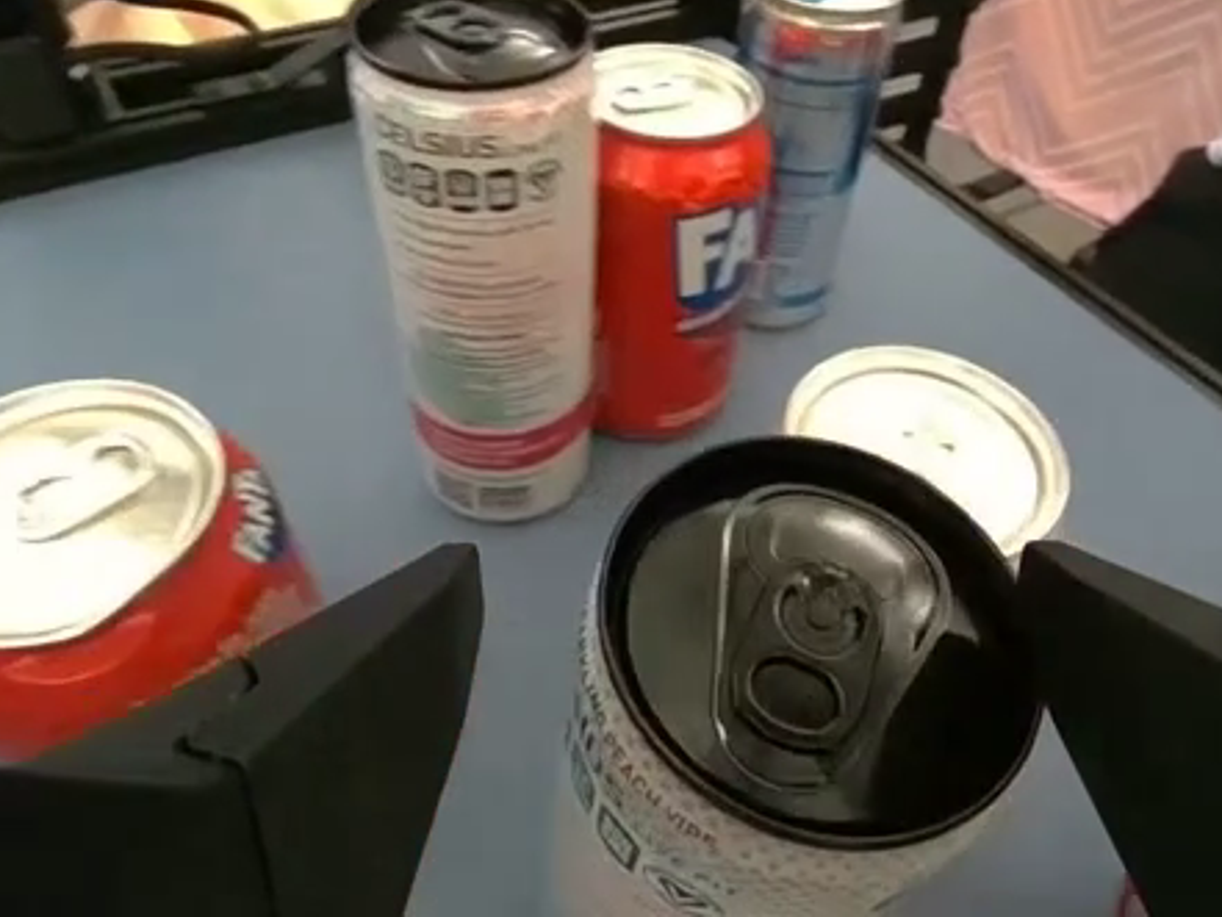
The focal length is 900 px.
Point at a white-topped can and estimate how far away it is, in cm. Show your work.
Pixel: (924, 433)
Edge pixels: (819, 365), (1067, 501)
Size in pixels = √((1067 − 819)² + (501 − 365)²) = 283 px
Physical size ≈ 5.9 cm
Distance = focal length × physical size ÷ size in pixels = 900 × 5.9 ÷ 283 = 18.8 cm
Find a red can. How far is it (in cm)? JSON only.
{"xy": [37, 558], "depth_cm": 14.2}
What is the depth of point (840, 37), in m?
0.281
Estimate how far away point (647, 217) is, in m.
0.250
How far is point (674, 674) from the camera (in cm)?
10.7
